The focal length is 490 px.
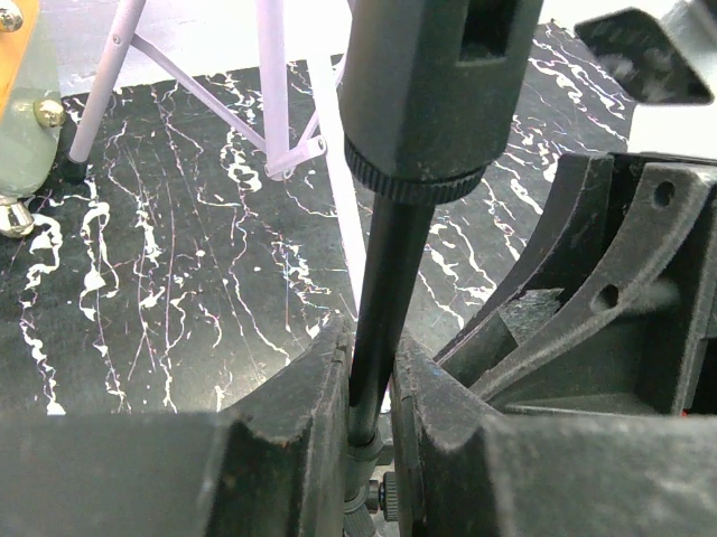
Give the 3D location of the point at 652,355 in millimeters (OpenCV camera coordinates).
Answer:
(90, 27, 144)

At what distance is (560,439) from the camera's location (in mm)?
32

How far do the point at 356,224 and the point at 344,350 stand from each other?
0.642 ft

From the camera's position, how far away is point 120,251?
393 mm

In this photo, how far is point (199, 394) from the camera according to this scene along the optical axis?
326 millimetres

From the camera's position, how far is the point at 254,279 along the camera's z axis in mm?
387

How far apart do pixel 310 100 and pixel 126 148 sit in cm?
19.9

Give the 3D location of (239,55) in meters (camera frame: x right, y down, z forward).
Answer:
(-0.139, -0.249, 0.571)

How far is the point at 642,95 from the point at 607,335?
8.3cm

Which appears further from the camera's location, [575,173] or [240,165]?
[240,165]

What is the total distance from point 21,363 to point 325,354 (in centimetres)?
31.1

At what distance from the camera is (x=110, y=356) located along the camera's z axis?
33.8 centimetres

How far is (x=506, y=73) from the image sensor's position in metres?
0.062

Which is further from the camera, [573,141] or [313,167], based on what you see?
[573,141]

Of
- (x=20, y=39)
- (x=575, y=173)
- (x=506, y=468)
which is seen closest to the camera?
(x=506, y=468)

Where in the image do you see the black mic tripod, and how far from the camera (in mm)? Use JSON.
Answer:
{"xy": [391, 280], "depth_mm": 90}

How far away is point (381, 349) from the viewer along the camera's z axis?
0.107 meters

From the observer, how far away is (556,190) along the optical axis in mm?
179
